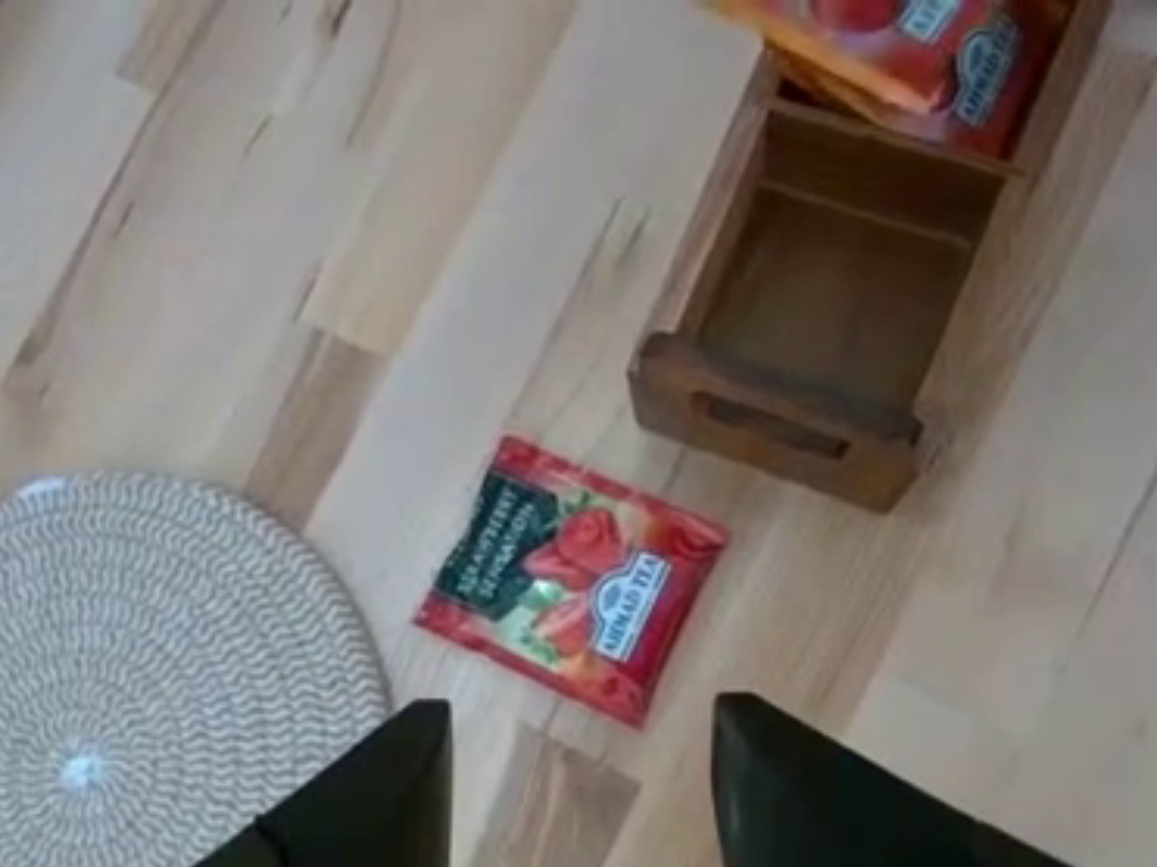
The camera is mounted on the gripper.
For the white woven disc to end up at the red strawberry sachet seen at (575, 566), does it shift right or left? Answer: Right
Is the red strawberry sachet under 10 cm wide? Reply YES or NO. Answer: YES
